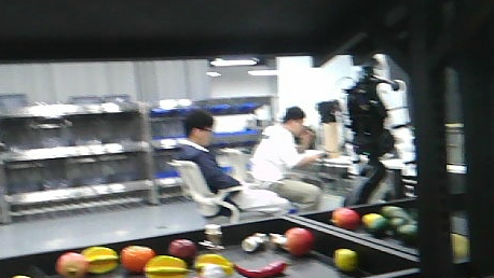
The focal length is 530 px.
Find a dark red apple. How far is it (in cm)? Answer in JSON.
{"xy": [298, 238], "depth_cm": 146.7}
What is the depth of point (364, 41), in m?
1.181
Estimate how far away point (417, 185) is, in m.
1.004
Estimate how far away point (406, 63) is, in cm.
100.2
